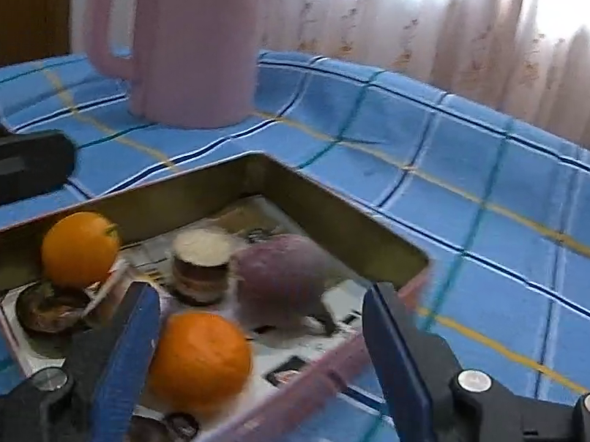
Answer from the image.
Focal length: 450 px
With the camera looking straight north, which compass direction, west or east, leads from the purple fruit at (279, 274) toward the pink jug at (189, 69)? West.
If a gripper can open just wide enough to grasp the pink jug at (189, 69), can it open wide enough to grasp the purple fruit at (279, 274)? Yes.
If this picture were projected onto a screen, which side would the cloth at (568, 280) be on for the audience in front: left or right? Right.
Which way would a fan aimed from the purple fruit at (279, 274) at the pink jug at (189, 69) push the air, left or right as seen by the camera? Left.
